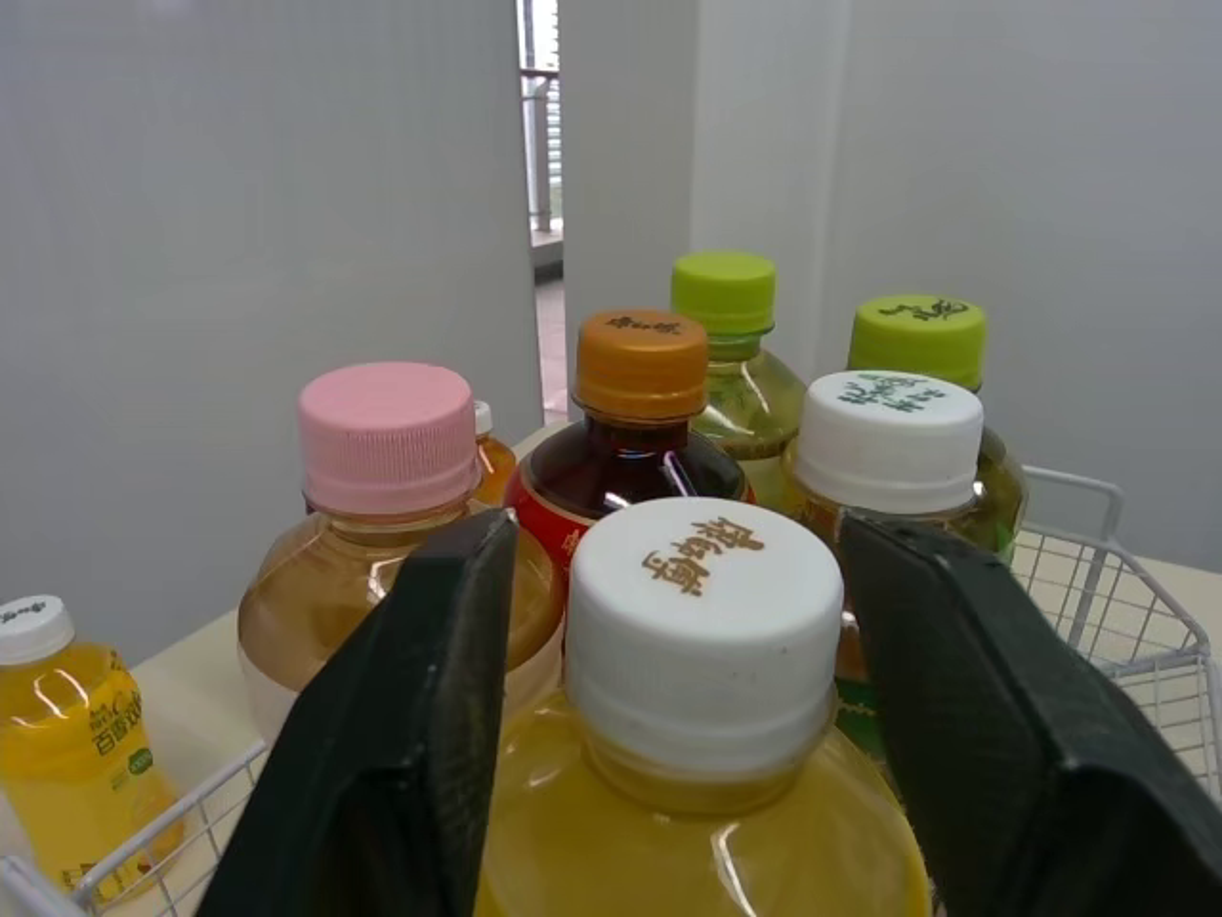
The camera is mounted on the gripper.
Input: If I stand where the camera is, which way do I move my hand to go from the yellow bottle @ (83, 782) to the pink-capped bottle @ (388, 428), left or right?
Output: right
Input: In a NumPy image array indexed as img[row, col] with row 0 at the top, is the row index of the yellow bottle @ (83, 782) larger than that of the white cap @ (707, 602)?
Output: yes
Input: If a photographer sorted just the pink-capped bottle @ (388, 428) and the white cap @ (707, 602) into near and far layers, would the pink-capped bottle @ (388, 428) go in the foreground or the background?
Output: the background
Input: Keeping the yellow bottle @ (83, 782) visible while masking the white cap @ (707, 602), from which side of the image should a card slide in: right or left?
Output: right
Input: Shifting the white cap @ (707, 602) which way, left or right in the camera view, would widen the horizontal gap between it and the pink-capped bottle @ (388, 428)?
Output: right
